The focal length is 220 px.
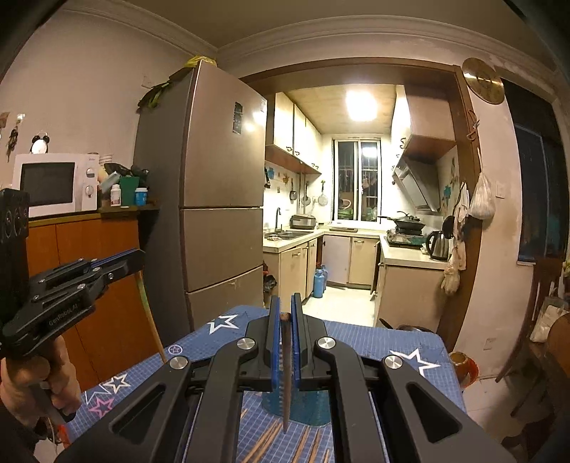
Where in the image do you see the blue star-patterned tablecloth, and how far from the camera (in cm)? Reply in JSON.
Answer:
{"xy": [374, 342], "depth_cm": 56.4}

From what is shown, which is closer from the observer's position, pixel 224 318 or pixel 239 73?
pixel 224 318

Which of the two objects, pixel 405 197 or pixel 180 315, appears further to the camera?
pixel 405 197

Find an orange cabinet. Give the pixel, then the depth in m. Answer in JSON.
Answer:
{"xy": [113, 315], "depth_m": 0.696}

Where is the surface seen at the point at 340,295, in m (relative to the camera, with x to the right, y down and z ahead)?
(0.725, 0.686, 2.739)

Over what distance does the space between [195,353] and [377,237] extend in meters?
2.631

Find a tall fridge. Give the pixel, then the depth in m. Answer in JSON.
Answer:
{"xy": [213, 199], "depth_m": 0.903}

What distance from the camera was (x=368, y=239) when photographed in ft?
9.006

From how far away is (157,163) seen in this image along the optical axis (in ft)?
2.853

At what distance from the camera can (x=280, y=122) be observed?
183.4 cm

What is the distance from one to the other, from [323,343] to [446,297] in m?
1.627

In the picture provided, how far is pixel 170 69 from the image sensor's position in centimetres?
105.8

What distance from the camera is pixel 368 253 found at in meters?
2.732

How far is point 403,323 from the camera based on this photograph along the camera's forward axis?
53.93 inches

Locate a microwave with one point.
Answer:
(52,183)

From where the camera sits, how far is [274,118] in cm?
173.5

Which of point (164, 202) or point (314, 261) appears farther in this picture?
point (314, 261)

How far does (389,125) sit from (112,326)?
344.6 centimetres

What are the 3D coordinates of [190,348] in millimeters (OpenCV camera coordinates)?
(-264, 297, 525)

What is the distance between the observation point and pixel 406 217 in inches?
80.12

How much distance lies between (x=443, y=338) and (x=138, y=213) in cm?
195.8
